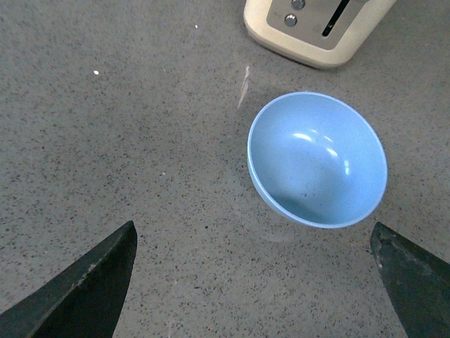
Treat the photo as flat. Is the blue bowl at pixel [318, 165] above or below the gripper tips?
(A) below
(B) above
(B) above
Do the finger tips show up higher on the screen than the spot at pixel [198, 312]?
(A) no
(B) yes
(B) yes
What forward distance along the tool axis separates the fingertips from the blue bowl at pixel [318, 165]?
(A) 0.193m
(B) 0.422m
(A) 0.193m
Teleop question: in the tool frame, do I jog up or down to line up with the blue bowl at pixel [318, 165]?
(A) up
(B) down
(B) down
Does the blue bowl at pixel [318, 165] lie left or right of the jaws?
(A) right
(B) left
(A) right
